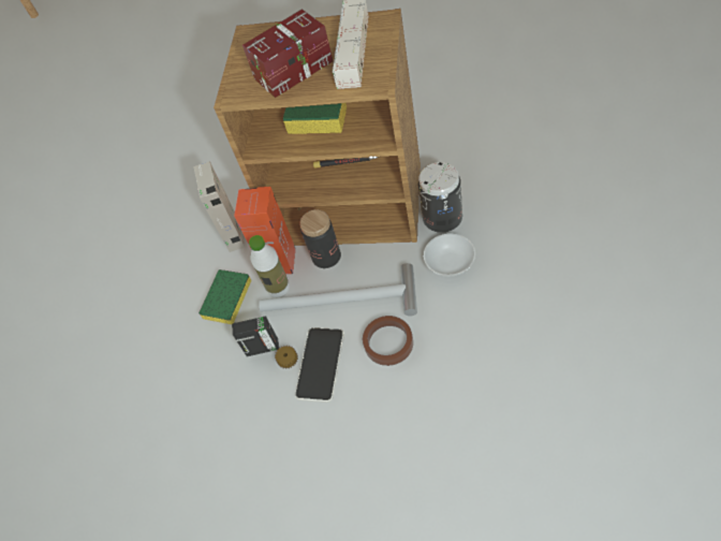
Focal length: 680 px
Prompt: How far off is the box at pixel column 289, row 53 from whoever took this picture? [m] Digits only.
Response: 1.12

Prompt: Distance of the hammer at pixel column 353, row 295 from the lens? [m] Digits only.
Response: 1.38

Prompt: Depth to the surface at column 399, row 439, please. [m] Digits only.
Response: 1.23

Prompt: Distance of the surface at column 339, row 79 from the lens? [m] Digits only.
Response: 1.14

